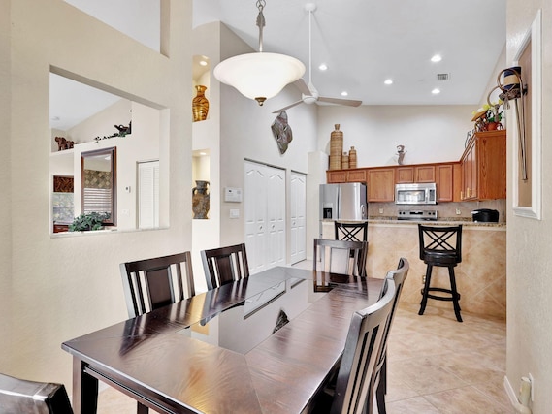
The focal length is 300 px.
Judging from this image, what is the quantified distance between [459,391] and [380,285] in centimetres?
87

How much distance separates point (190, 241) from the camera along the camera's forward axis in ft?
9.11

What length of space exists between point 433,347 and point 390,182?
4310mm

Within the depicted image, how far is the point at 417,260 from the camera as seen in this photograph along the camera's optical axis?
372 cm

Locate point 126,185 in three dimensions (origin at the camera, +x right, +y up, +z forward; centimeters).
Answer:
(-236, 34, 465)

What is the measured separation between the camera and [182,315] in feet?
4.57

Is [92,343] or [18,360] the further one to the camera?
[18,360]

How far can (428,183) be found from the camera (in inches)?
237

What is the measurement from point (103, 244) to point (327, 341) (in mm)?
1704

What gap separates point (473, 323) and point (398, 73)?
3.87 m

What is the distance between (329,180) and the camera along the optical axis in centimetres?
692

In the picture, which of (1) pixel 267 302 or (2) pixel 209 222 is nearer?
(1) pixel 267 302

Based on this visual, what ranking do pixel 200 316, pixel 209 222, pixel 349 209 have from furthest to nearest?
pixel 349 209 → pixel 209 222 → pixel 200 316

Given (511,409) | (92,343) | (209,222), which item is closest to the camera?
(92,343)

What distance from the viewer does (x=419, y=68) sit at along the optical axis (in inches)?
187

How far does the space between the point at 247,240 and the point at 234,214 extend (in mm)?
560

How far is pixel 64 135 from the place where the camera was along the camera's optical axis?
263 inches

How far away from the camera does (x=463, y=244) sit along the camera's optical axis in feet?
11.4

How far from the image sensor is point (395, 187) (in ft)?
20.7

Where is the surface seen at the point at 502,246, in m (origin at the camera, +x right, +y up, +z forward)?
(2.42, -0.43, 3.27)

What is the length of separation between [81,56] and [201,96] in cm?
241

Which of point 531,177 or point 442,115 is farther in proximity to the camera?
point 442,115

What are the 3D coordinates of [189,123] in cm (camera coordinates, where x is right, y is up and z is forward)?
(-81, 78, 277)
